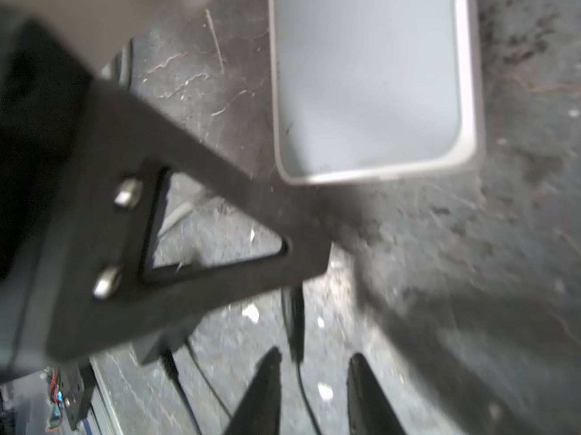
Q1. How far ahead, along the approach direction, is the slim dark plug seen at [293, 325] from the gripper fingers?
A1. 0.035m.

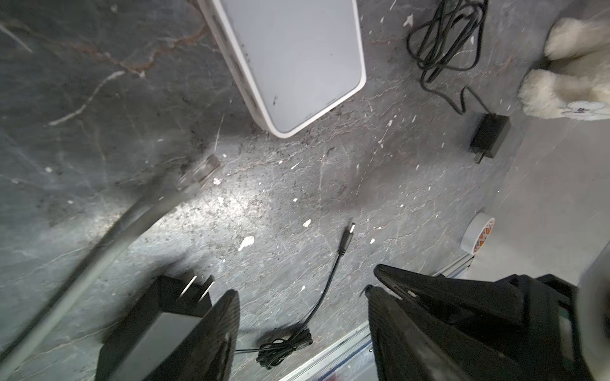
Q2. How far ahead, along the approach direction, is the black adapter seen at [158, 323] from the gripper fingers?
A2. 0.006m.

